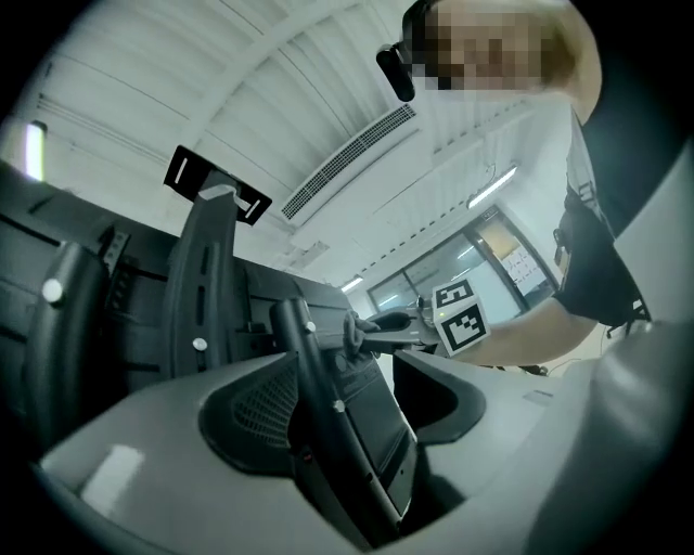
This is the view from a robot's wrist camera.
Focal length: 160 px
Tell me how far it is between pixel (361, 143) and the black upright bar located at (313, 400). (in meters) Somewhere around 1.455 m.
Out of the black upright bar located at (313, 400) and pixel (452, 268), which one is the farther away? It's pixel (452, 268).
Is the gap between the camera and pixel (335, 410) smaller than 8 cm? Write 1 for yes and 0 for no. 0
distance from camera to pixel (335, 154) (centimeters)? That's 111.2 cm.
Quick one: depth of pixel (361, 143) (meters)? It's 1.056 m away.
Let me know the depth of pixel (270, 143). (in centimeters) I'd say 101.2 cm.
